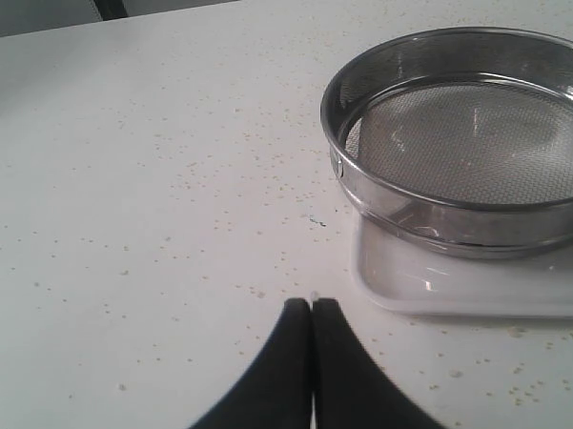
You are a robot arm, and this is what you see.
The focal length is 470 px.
the white tray at (564, 283) depth along approach from fingertips	131mm.
the sieve at (469, 133) gripper-relative location	Right by 119mm, up by 1mm, forward by 241mm.
left or right from the jaws to the white tray at (564, 283)	Right.
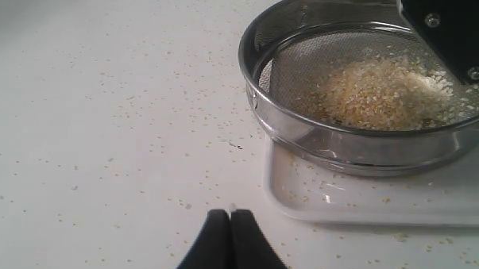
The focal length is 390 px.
the white tray at (441, 197) depth along approach from fingertips	131mm.
the sieve at (321, 30) gripper-relative location	Right by 96mm, up by 31mm, forward by 303mm.
left or right from the jaws to the white tray at (441, 197)	Right.
